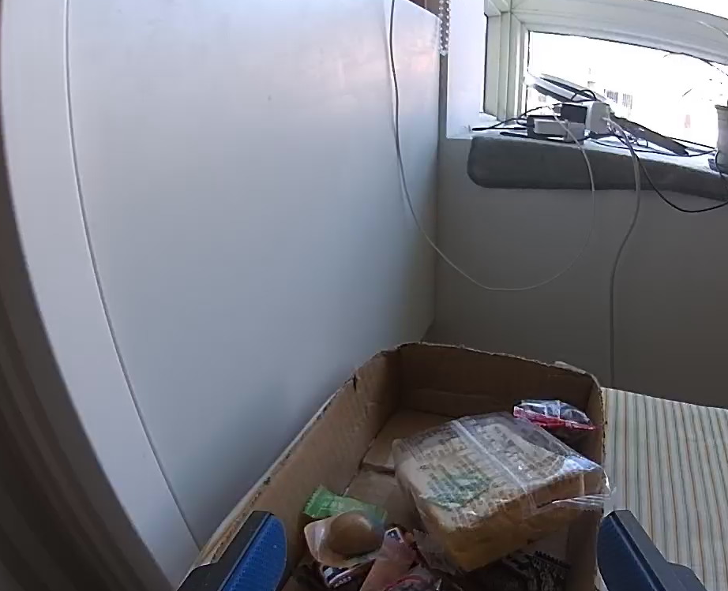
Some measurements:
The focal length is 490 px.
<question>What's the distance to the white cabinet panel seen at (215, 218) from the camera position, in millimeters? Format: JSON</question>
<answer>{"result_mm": 296}</answer>
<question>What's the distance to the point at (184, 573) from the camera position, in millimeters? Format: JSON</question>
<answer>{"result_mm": 260}</answer>
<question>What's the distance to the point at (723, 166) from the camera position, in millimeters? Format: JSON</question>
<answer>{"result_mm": 600}</answer>
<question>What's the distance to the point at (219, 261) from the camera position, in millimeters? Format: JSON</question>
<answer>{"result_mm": 305}</answer>
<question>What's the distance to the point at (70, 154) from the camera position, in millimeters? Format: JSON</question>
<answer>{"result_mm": 183}</answer>
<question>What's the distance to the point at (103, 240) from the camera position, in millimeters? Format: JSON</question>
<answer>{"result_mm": 213}</answer>
